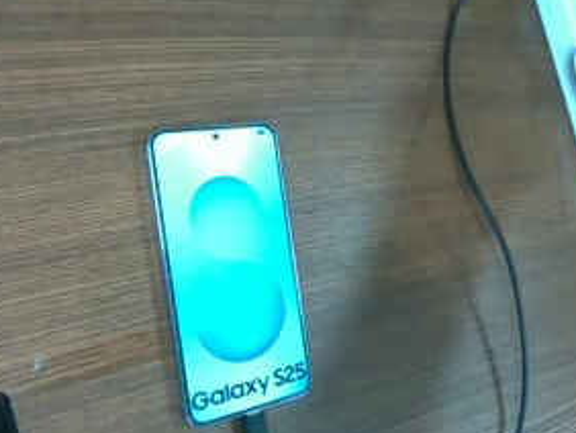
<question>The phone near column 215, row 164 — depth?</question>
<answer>0.335m or so.</answer>
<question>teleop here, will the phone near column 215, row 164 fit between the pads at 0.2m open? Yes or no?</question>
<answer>Yes</answer>
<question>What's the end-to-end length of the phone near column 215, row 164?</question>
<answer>About 0.143m, I think.</answer>
